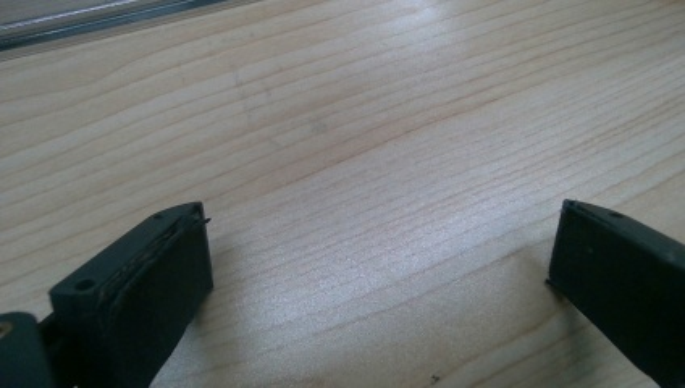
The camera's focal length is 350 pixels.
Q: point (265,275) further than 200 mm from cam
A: no
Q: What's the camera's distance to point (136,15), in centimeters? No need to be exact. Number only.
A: 14
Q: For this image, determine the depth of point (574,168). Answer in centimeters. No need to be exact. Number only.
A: 11
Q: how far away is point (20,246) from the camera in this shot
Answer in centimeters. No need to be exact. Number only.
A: 10
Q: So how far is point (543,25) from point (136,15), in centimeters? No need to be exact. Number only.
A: 17
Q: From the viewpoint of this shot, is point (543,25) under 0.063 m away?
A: no
